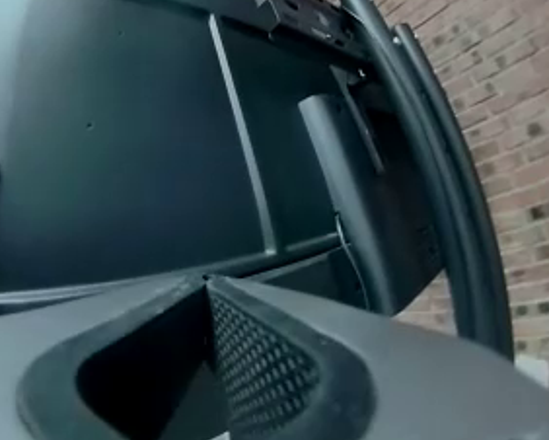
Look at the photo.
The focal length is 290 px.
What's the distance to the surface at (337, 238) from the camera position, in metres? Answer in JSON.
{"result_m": 0.361}
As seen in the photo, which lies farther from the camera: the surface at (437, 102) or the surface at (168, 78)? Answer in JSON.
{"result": "surface at (437, 102)"}
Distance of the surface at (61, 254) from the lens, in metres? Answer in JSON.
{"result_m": 0.171}
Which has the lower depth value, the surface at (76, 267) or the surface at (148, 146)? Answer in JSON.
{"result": "surface at (76, 267)"}
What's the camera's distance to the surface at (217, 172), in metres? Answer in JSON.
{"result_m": 0.264}
